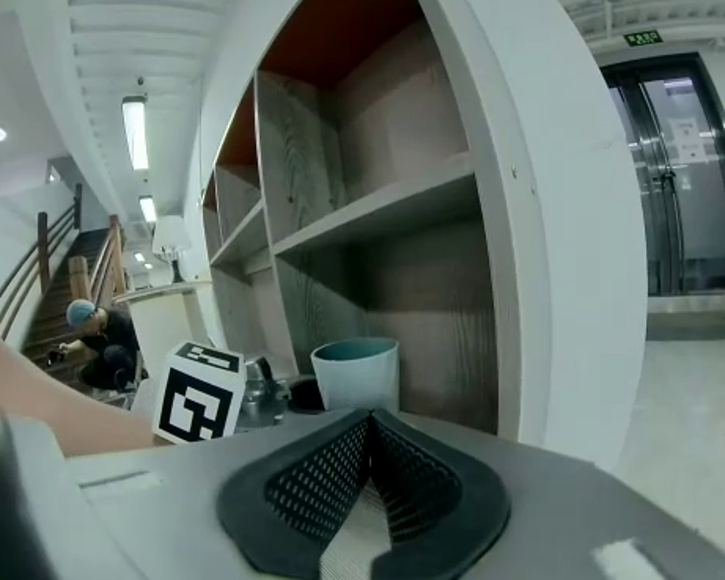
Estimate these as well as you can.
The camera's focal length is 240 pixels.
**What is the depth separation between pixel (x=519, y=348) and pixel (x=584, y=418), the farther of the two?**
6.5 centimeters

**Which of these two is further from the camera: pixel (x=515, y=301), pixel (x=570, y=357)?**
pixel (x=570, y=357)

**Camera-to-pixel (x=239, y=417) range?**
16.6 centimeters

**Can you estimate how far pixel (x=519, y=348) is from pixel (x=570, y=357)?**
14.6 centimeters

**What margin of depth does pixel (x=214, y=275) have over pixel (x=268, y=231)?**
47.3 centimeters

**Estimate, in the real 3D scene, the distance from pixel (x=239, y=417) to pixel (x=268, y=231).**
21.0 centimeters

